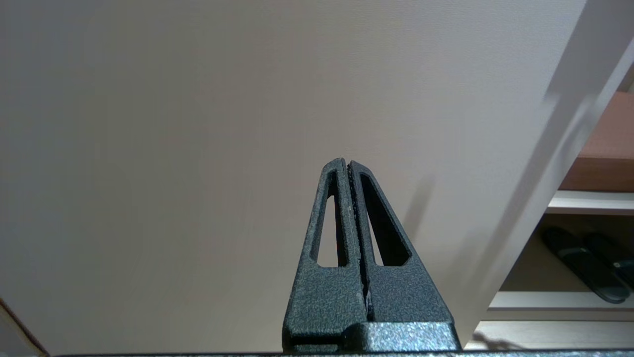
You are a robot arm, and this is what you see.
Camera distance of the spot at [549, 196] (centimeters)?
52.4
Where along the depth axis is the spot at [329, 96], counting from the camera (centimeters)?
41.1
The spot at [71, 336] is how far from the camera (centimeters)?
67.3
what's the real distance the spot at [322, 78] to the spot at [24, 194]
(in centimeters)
46.6
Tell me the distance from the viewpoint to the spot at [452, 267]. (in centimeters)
61.3
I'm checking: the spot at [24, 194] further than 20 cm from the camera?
yes
